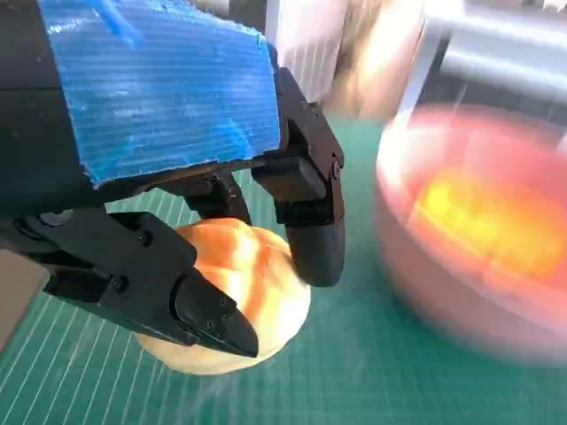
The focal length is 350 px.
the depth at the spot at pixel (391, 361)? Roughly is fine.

I'd estimate 22 centimeters.

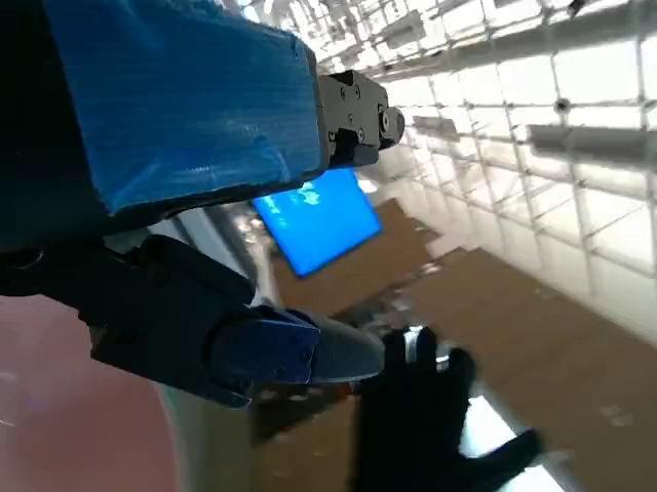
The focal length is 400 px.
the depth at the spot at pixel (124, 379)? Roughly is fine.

I'd estimate 31 centimeters.

